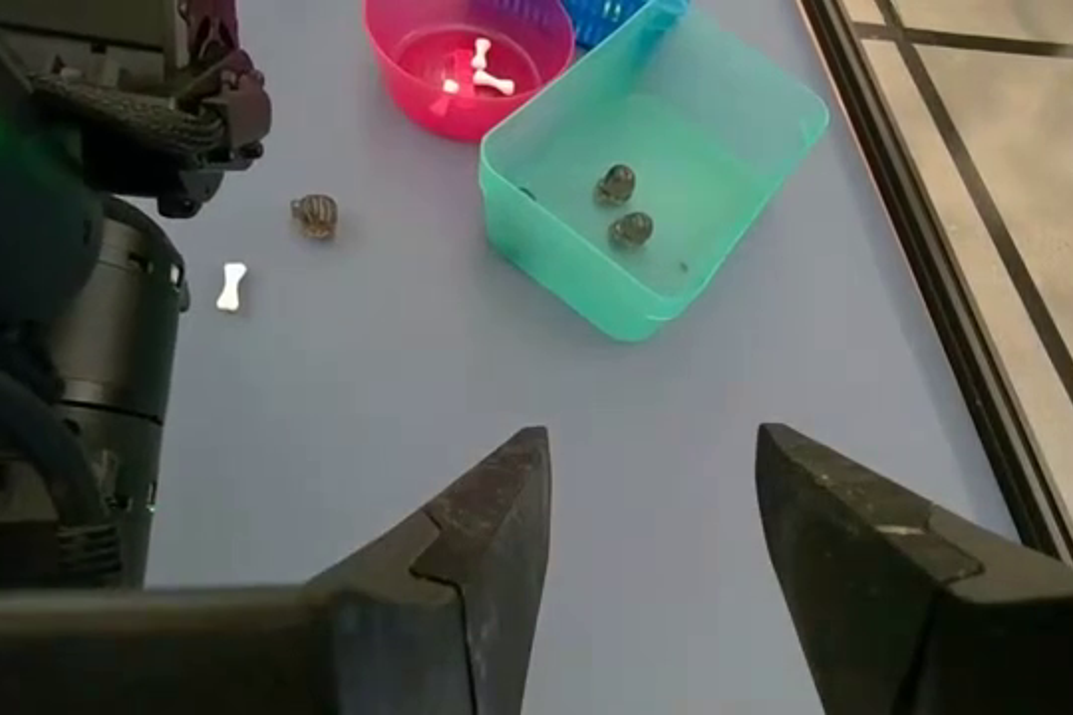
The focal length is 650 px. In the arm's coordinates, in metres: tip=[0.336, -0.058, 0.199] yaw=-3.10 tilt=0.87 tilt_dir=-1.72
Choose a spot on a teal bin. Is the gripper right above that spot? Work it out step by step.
Teal bin: pixel (674, 106)
Going straight down, the gripper lands at: (511, 605)
Error right in the image ≈ 0.085 m
Error up in the image ≈ 0.315 m
Image right, in the arm's axes = (cos(yaw), sin(yaw)) = (cos(-3.10), sin(-3.10)) = (-0.999, -0.042)
Image up, in the arm's axes = (-sin(yaw), cos(yaw)) = (0.042, -0.999)
Move = error right * image right + error up * image up = 0.085 * (-0.999, -0.042) + 0.315 * (0.042, -0.999) = (-0.072, -0.318) m
Target = tip + move = (0.336, -0.058) + (-0.072, -0.318) = (0.264, -0.376) m
Length of the move = sqrt((-0.072)^2 + (-0.318)^2) = 0.326 m
Lined up (within 0.02 m)? 0.326 >= 0.02, so no
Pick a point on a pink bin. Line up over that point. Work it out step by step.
Pink bin: pixel (426, 30)
Going straight down, the gripper lands at: (511, 605)
Error right in the image ≈ -0.079 m
Error up in the image ≈ 0.335 m
Image right, in the arm's axes = (cos(yaw), sin(yaw)) = (cos(-3.10), sin(-3.10)) = (-0.999, -0.042)
Image up, in the arm's axes = (-sin(yaw), cos(yaw)) = (0.042, -0.999)
Move = error right * image right + error up * image up = -0.079 * (-0.999, -0.042) + 0.335 * (0.042, -0.999) = (0.093, -0.331) m
Target = tip + move = (0.336, -0.058) + (0.093, -0.331) = (0.429, -0.389) m
Length of the move = sqrt(0.093^2 + (-0.331)^2) = 0.344 m
Lined up before moving (within 0.02 m)? 0.344 >= 0.02, so no
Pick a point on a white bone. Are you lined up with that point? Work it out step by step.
White bone: pixel (227, 304)
Going straight down, the gripper lands at: (511, 605)
Error right in the image ≈ -0.146 m
Error up in the image ≈ 0.128 m
Image right, in the arm's axes = (cos(yaw), sin(yaw)) = (cos(-3.10), sin(-3.10)) = (-0.999, -0.042)
Image up, in the arm's axes = (-sin(yaw), cos(yaw)) = (0.042, -0.999)
Move = error right * image right + error up * image up = -0.146 * (-0.999, -0.042) + 0.128 * (0.042, -0.999) = (0.151, -0.122) m
Target = tip + move = (0.336, -0.058) + (0.151, -0.122) = (0.487, -0.180) m
Length of the move = sqrt(0.151^2 + (-0.122)^2) = 0.194 m
Lined up (within 0.02 m)? 0.194 >= 0.02, so no
